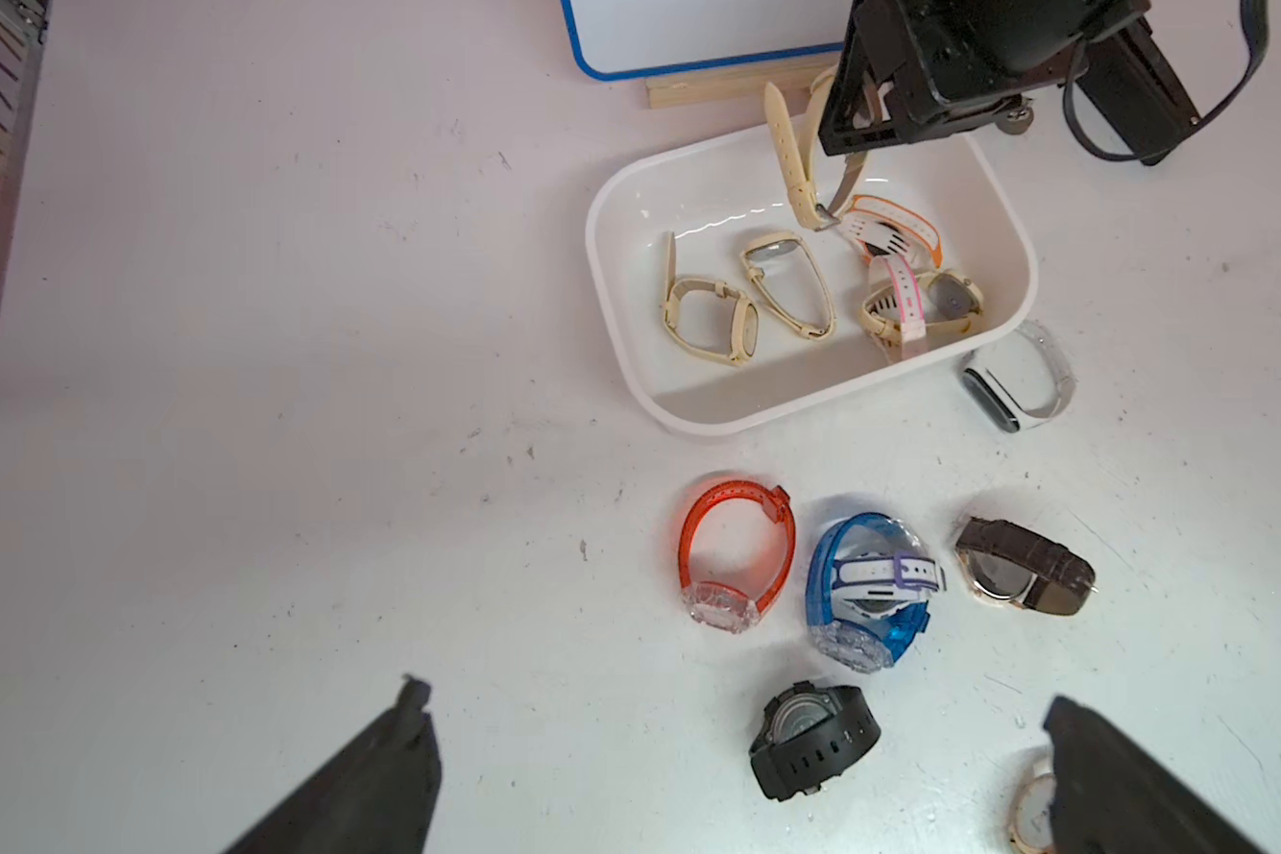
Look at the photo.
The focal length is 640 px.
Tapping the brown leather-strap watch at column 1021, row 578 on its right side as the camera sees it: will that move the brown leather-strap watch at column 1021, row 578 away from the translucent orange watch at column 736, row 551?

no

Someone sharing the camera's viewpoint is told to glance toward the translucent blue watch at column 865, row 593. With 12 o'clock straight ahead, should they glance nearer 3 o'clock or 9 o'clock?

3 o'clock

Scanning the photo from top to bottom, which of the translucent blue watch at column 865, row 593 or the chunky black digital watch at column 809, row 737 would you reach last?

the chunky black digital watch

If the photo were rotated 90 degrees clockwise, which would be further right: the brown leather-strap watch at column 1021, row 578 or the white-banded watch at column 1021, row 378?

the white-banded watch

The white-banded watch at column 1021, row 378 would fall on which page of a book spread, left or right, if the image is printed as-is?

right

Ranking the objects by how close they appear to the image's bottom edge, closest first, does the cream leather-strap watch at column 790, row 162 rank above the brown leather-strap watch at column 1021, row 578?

no

